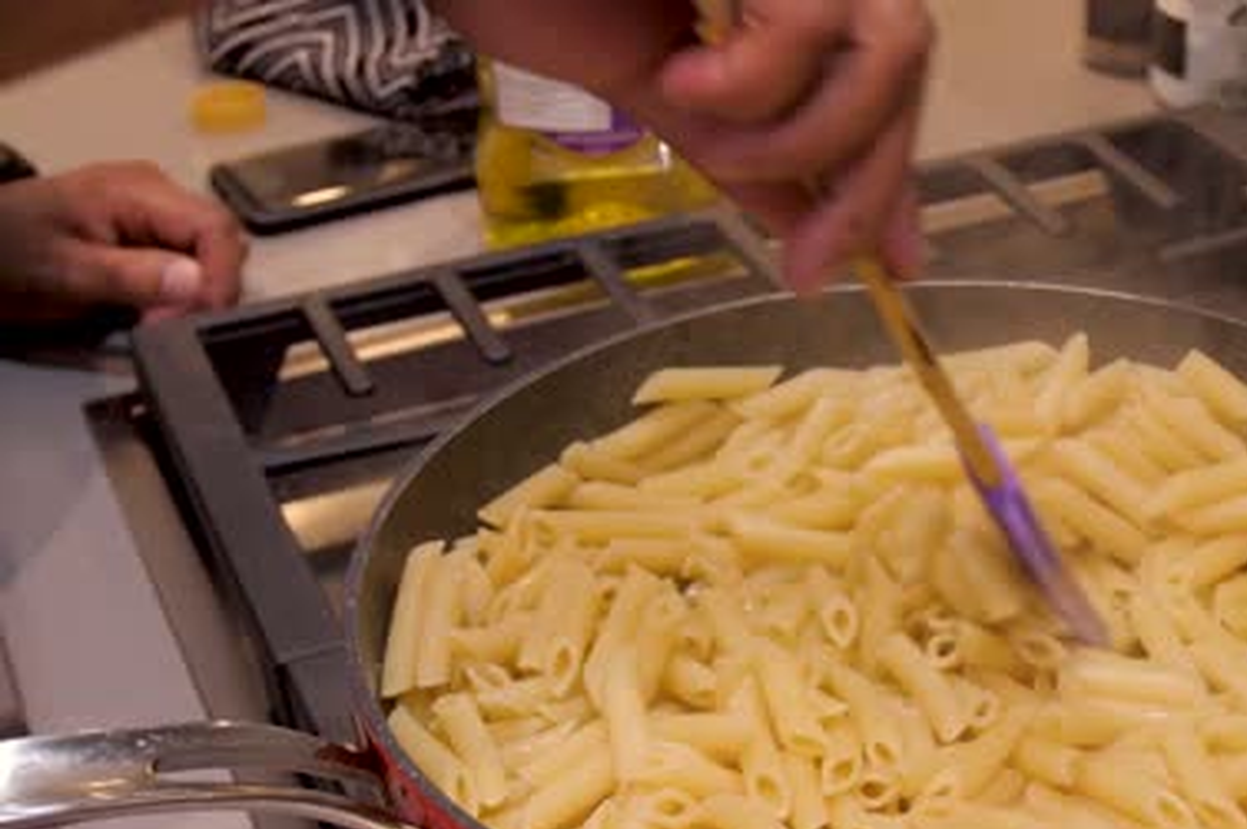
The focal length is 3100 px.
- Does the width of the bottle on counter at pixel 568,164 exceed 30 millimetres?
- Yes
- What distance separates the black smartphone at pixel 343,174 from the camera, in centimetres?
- Its depth is about 154.6 centimetres.
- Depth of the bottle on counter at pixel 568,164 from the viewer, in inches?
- 57.9 inches.
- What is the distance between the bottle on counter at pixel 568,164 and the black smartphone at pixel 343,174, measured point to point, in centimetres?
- Looks like 13.9 centimetres.
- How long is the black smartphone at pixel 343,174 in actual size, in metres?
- About 0.127 metres.
